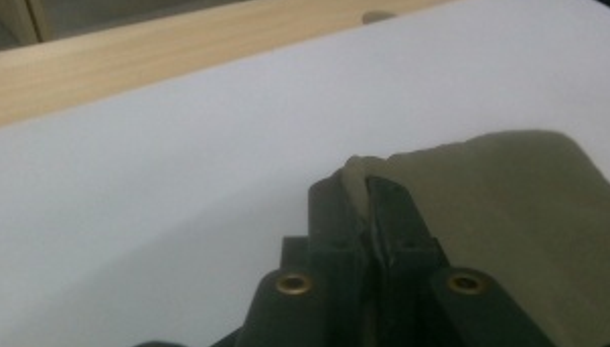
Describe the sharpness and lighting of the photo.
Slightly blurry, with dim, soft lighting.
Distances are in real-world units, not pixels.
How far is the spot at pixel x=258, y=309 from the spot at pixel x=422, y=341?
0.031 m or so.
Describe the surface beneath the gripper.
It is a plain, pale surface with light wood along its far edge.
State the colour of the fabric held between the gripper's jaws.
The fabric is olive green.
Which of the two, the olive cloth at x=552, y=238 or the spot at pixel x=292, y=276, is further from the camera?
The olive cloth at x=552, y=238, by depth.
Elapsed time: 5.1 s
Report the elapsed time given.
5.1 s
